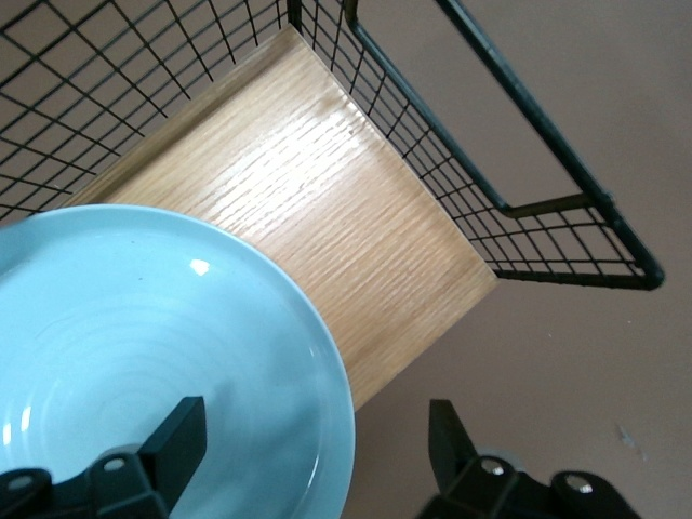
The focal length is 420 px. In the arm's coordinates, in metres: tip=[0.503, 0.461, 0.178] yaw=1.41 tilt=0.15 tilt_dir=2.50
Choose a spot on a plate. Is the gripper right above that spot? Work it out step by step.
Plate: at (137, 308)
Spot straight below the gripper: (320, 400)
Gap right in the image ≈ -0.075 m
Gap up in the image ≈ 0.040 m
Image right, in the arm's axes = (cos(yaw), sin(yaw)) = (cos(1.41), sin(1.41)) = (0.160, 0.987)
Image up, in the arm's axes = (-sin(yaw), cos(yaw)) = (-0.987, 0.160)
Move = gap right × image right + gap up × image up = -0.075 × (0.160, 0.987) + 0.040 × (-0.987, 0.160) = (-0.051, -0.068) m
Goal = tip + move = (0.503, 0.461) + (-0.051, -0.068) = (0.452, 0.393) m
Length of the move = √((-0.051)² + (-0.068)²) = 0.085 m
Lined up (within 0.02 m)? 0.085 ≥ 0.02, so no
